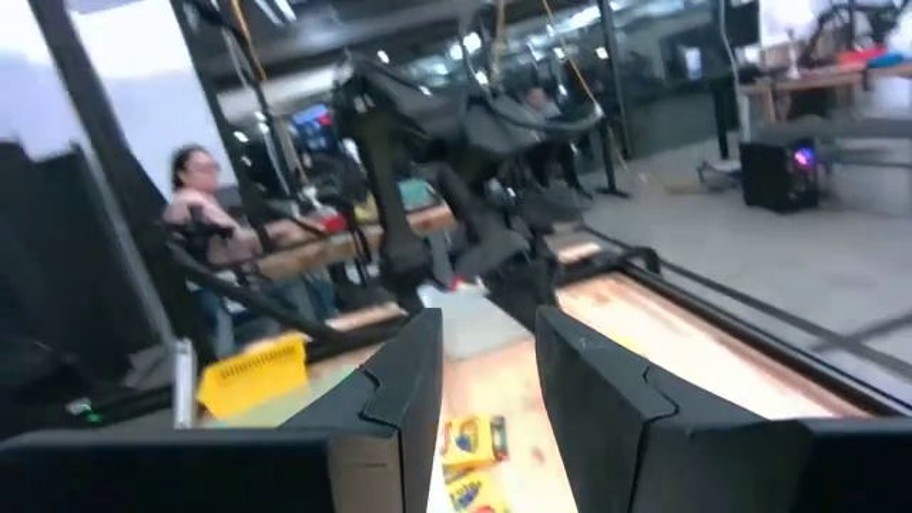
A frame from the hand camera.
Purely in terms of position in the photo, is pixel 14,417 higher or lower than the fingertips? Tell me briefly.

Pixel 14,417 is lower in the photo.

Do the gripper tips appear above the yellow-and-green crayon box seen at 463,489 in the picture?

Yes.

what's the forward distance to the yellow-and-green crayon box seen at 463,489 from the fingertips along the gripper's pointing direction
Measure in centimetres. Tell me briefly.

22.4 cm along the approach axis.

